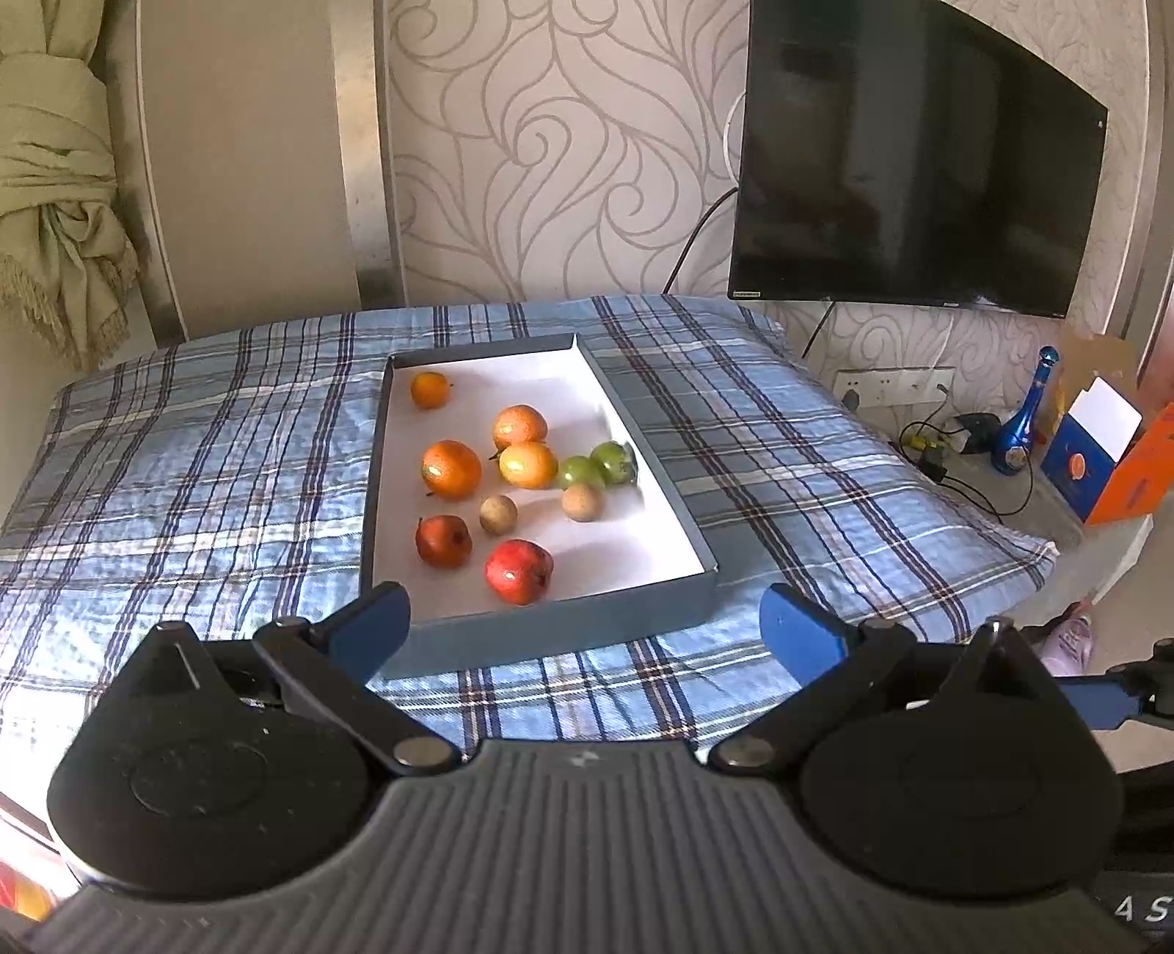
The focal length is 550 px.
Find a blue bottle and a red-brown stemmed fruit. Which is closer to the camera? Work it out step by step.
Blue bottle: pixel (1012, 442), depth ≈ 96.3 cm
Red-brown stemmed fruit: pixel (442, 538), depth ≈ 29.9 cm
Comparison: 29.9 < 96.3
Answer: red-brown stemmed fruit
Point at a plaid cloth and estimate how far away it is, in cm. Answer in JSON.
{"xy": [197, 481], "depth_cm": 38.4}
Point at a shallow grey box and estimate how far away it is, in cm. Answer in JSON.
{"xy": [503, 634], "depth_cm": 24.9}
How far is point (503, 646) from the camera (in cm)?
25.4
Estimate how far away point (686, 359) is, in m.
0.547
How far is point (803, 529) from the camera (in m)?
0.341
